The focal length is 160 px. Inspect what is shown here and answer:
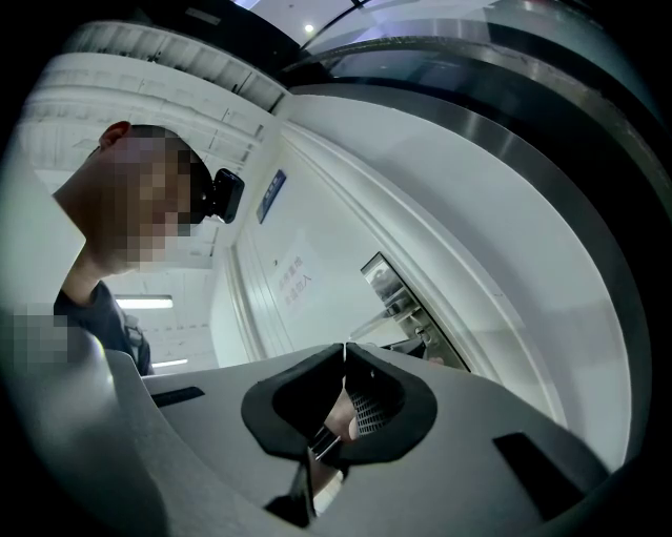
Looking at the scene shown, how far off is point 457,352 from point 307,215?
57.2 cm

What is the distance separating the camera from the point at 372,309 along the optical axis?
14.69 inches

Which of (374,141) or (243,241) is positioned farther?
(243,241)

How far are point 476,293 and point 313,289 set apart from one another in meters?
0.42

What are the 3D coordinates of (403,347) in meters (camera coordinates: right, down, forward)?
(0.102, 0.120, 0.217)

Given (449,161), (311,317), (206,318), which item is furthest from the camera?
(206,318)

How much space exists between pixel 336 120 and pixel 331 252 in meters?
0.48

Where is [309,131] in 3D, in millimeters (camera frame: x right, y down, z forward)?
(-103, -526, 496)

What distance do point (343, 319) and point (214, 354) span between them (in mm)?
4240

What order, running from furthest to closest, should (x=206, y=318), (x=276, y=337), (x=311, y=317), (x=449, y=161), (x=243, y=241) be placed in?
(x=206, y=318) → (x=243, y=241) → (x=276, y=337) → (x=311, y=317) → (x=449, y=161)

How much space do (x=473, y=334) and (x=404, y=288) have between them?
16.0 cm

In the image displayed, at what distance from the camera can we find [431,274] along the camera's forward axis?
256mm

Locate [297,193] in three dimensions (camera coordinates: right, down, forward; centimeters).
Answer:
(-15.6, -29.8, 59.2)

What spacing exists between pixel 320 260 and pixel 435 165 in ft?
1.28

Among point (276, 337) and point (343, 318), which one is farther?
point (276, 337)

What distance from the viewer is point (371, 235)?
1.253 feet

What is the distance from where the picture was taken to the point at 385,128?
32.3cm

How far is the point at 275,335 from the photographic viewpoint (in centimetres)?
65.4

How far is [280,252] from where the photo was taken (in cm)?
64.3

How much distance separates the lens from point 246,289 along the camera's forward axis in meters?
0.87

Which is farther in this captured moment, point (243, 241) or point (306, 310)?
point (243, 241)

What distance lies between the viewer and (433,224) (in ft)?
0.79

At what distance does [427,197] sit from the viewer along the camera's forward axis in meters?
0.27
